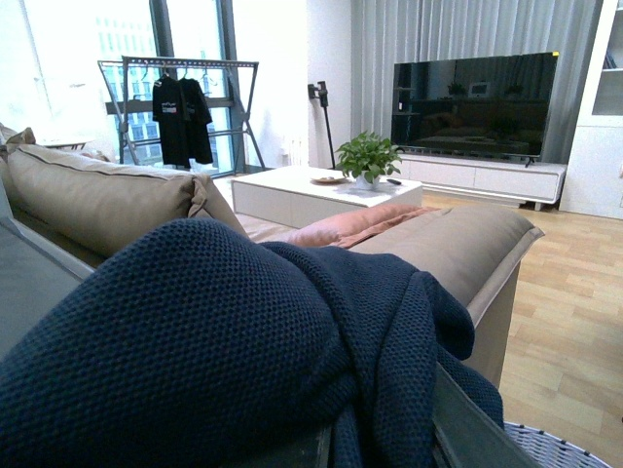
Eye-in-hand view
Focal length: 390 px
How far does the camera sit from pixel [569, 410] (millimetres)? 1381 millimetres.
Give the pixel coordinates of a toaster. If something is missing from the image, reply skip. skip
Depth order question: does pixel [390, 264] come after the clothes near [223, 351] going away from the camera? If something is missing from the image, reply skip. Yes.
